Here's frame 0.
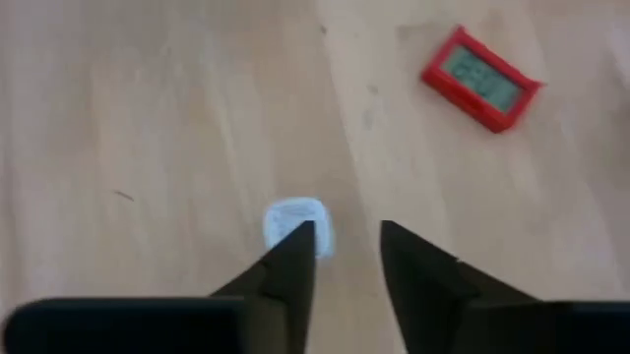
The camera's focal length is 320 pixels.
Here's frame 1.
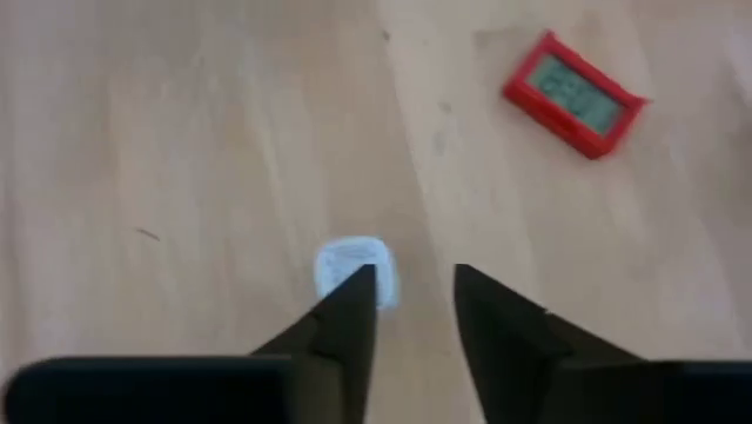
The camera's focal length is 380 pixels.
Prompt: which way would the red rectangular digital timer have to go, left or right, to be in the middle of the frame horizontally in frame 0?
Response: left

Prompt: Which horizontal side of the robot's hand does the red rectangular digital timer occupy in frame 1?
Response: right

